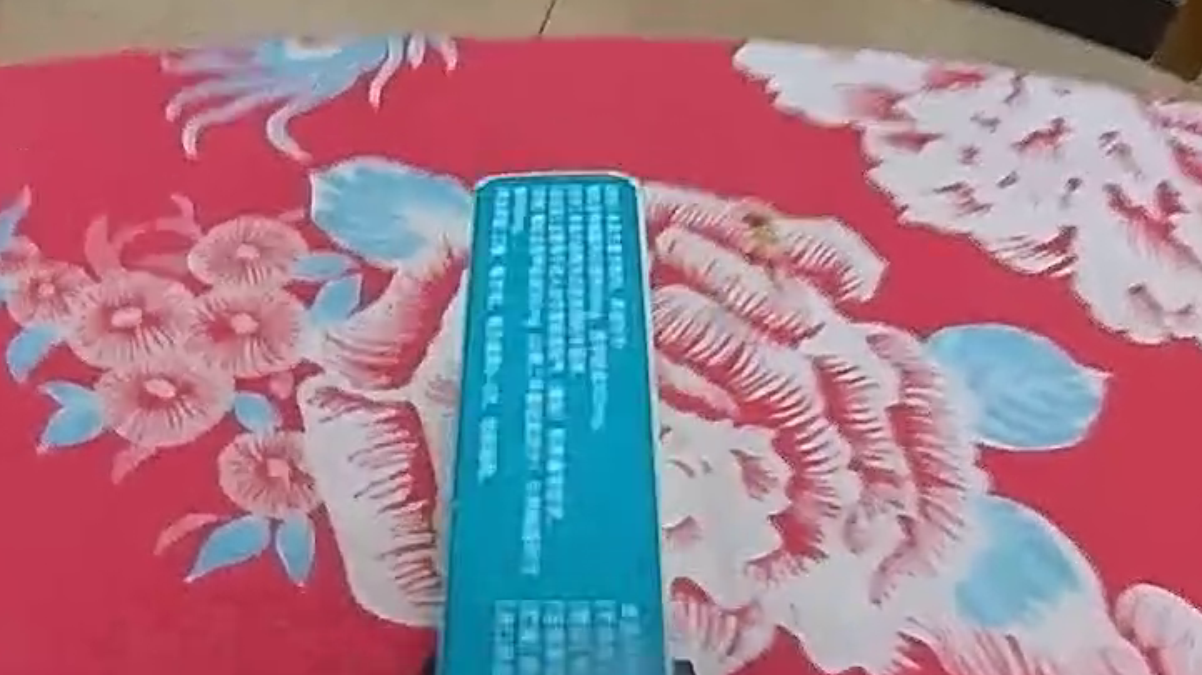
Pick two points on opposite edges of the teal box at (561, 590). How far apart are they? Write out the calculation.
Real size ≈ 2.0 cm
Edges: (445, 590), (662, 590)
Apparent size = 662 - 445 = 217 px
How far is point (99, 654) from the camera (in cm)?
13.7
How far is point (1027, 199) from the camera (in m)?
0.224
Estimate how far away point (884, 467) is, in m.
0.172
